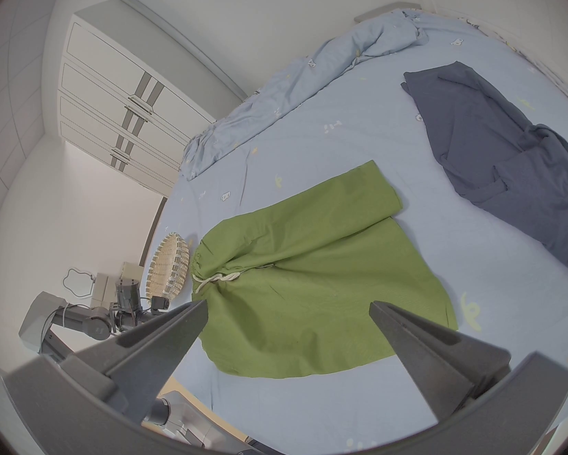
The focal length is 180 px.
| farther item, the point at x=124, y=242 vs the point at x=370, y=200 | The point at x=124, y=242. |
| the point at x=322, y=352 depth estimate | 22.7 centimeters. |
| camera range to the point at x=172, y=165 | 162.7 centimeters. |
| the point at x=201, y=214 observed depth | 66.9 centimeters. |
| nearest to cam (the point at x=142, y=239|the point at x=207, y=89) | The point at x=207, y=89. |
